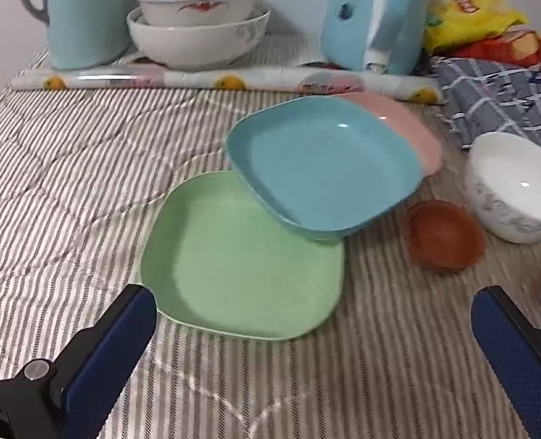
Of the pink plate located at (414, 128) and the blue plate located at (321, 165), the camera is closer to the blue plate.
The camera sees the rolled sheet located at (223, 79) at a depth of 0.436 m.
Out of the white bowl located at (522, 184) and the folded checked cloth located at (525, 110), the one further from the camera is the folded checked cloth.
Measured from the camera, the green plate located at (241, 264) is 0.295 m away.
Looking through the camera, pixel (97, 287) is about 0.278 m away.
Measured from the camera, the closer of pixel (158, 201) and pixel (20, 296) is pixel (20, 296).
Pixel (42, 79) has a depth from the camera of 0.433 m.
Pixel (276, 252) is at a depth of 0.300 m.
